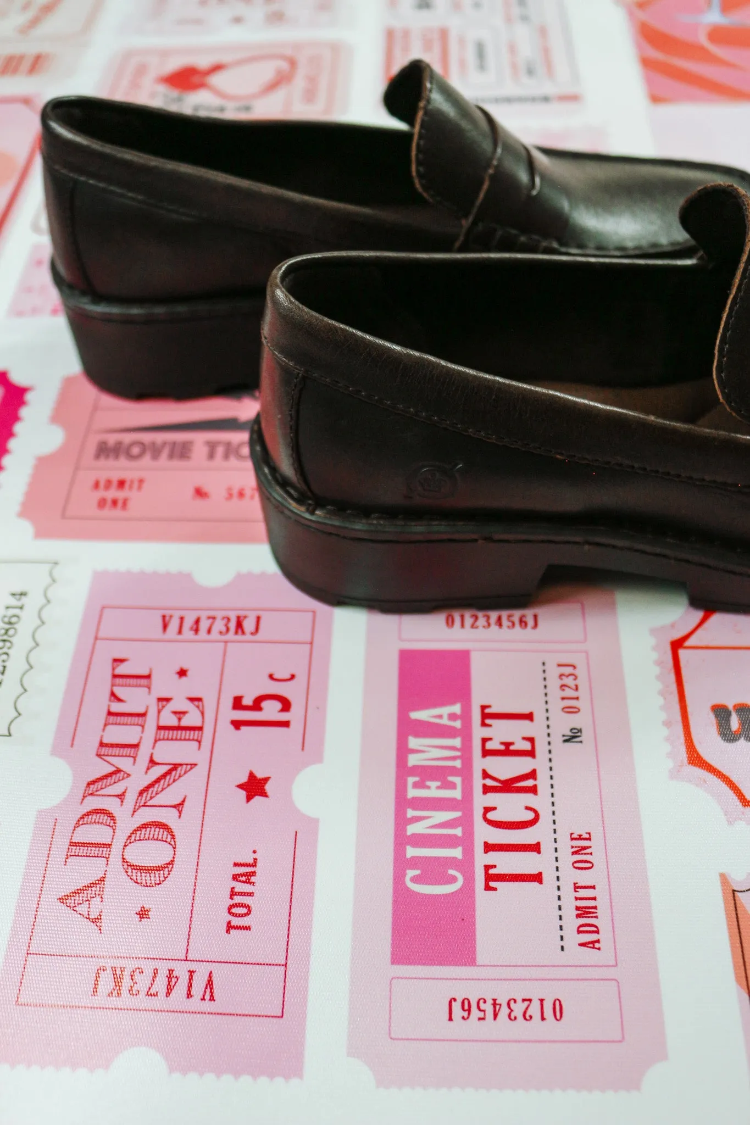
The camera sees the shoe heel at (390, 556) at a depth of 34.8 cm.
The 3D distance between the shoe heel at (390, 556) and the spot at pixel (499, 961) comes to 10.1 cm.
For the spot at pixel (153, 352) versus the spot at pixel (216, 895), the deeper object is the spot at pixel (153, 352).
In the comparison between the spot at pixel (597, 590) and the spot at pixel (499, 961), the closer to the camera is the spot at pixel (499, 961).
